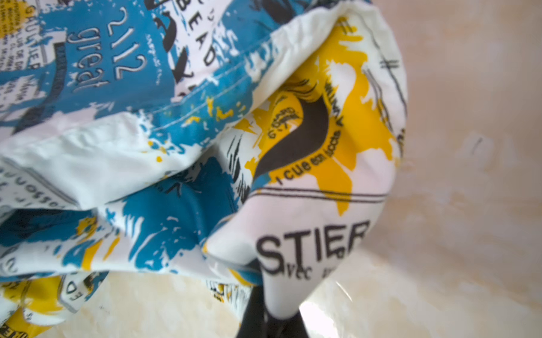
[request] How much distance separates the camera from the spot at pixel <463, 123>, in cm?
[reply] 10.2
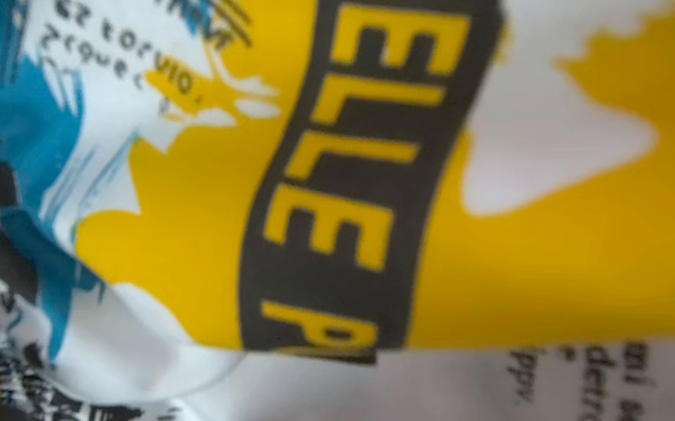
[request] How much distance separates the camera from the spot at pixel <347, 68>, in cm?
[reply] 7.3
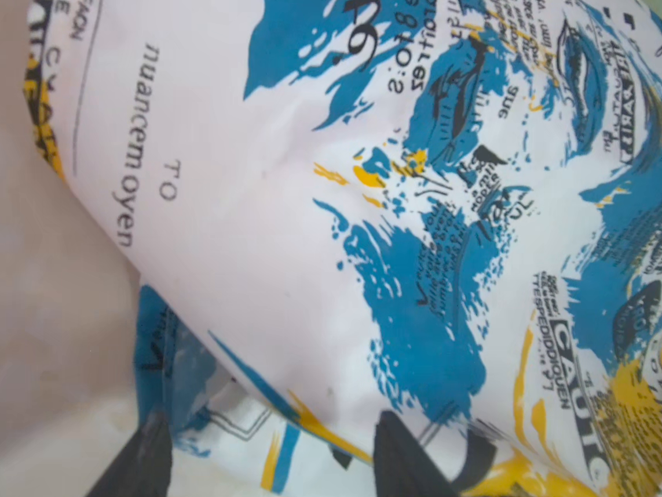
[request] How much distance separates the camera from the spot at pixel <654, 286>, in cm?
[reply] 23.2
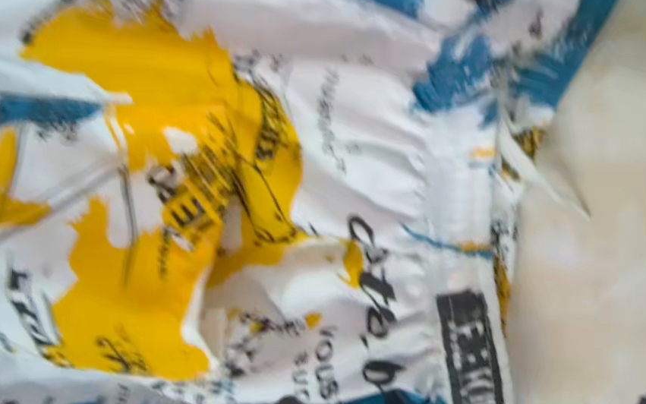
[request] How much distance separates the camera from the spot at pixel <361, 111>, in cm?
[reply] 18.6
